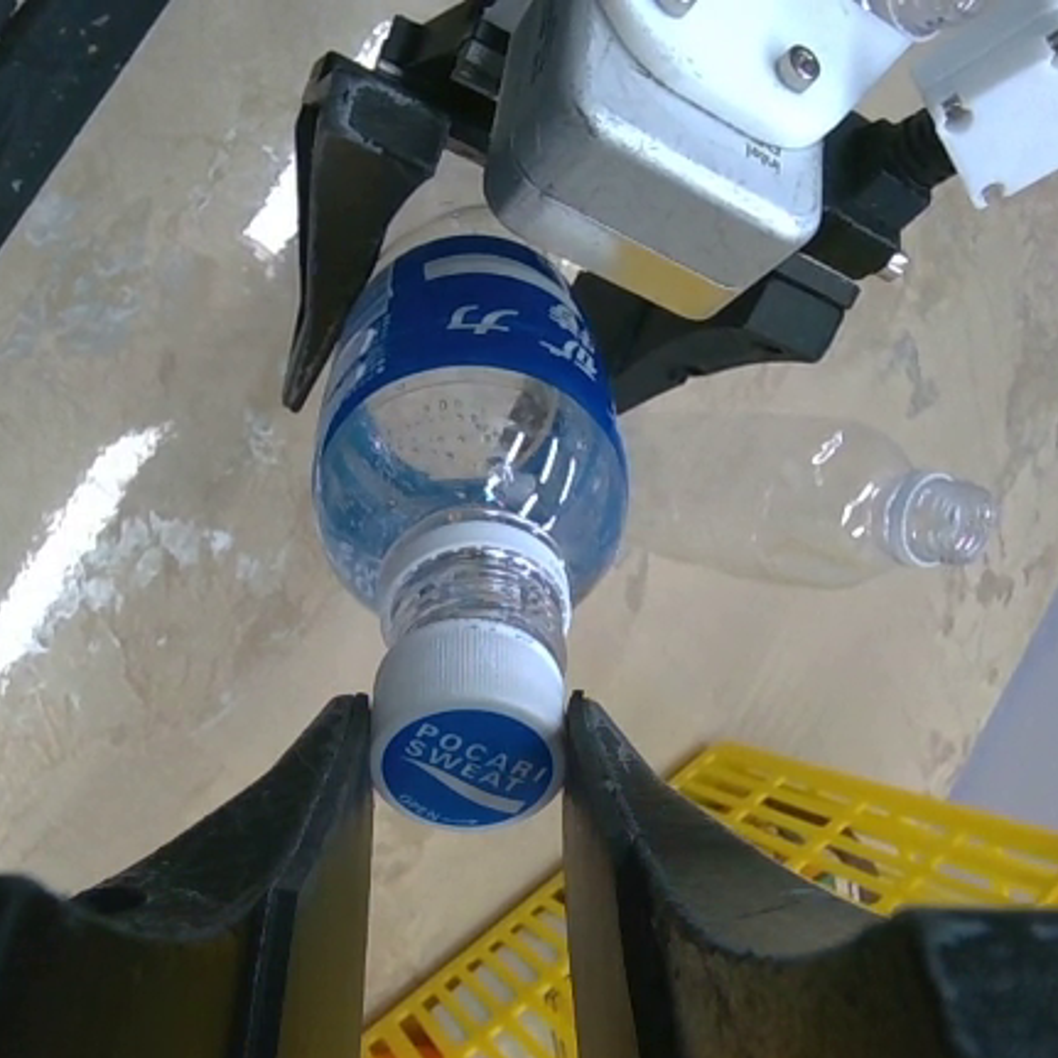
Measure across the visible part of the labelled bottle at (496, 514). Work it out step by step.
True size ≈ 5.8 cm
Edge pixels: (326, 551), (626, 486)
Size in pixels = sqrt((626 - 326)^2 + (551 - 486)^2) = 307 px
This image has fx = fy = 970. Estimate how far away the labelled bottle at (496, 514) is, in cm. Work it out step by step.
Distance = focal length * true size / size in pixels = 970 * 5.8 / 307 = 18.3 cm
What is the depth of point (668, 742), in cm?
55.6
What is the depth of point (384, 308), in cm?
19.4
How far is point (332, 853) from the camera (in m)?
0.088
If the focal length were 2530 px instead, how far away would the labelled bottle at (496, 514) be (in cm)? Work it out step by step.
Distance = focal length * true size / size in pixels = 2530 * 5.8 / 307 = 47.8 cm
